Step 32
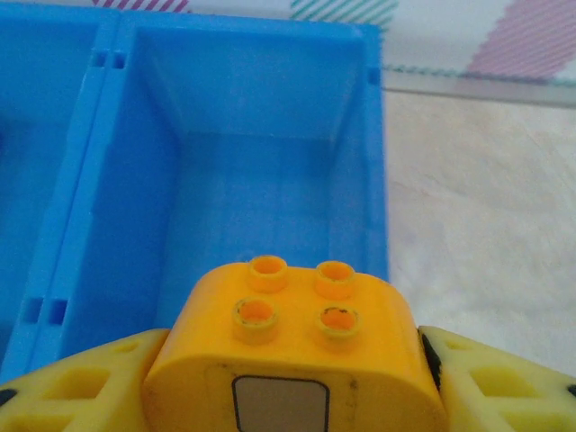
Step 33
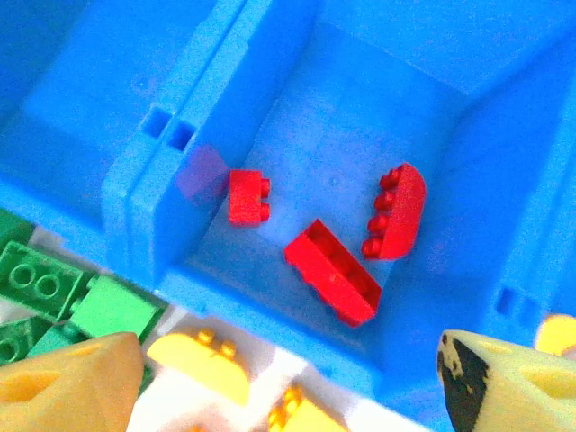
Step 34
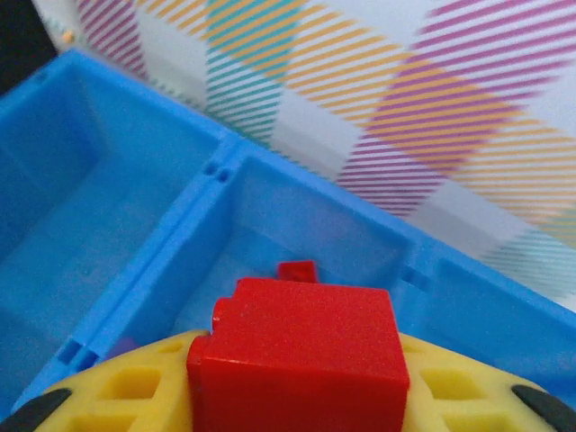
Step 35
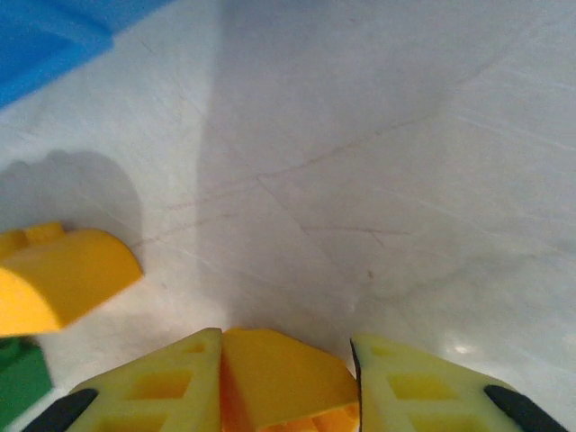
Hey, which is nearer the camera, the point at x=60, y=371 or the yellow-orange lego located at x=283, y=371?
the yellow-orange lego located at x=283, y=371
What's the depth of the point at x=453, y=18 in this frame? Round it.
7 cm
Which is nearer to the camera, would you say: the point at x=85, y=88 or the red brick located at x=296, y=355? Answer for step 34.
the red brick located at x=296, y=355
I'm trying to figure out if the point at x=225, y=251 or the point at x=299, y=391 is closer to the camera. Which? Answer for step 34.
the point at x=299, y=391
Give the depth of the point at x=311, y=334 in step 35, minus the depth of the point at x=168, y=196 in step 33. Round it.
-4 cm
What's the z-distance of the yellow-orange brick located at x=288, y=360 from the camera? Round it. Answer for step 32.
6 cm
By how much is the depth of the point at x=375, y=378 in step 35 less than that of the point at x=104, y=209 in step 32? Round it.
11 cm
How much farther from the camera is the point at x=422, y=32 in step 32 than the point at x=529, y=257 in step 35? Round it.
23 cm
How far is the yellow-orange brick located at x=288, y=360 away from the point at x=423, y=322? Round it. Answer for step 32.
24 cm
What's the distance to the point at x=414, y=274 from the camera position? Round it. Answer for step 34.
23 cm
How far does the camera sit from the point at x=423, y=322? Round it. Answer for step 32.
26 cm
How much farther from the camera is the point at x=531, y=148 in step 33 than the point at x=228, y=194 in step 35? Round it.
6 cm
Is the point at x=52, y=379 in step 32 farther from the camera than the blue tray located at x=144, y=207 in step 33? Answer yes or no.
no
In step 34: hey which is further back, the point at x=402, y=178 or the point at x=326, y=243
the point at x=402, y=178
